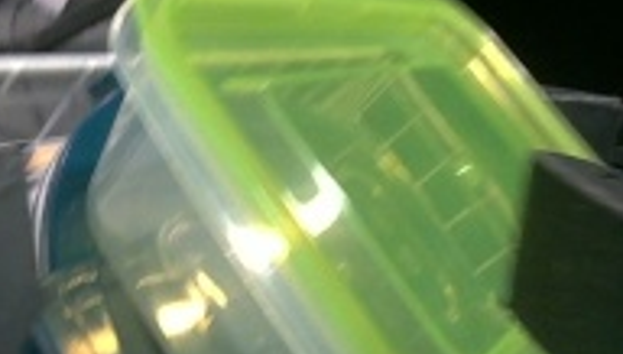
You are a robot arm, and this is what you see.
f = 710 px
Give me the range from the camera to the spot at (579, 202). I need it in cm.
9.4 centimeters
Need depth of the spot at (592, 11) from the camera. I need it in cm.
129.5 centimeters
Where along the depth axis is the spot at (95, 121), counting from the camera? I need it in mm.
164 millimeters
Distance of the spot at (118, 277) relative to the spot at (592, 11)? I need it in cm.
130.4 centimeters
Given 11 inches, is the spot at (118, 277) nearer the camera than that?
yes
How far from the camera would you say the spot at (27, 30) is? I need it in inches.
60.0 inches
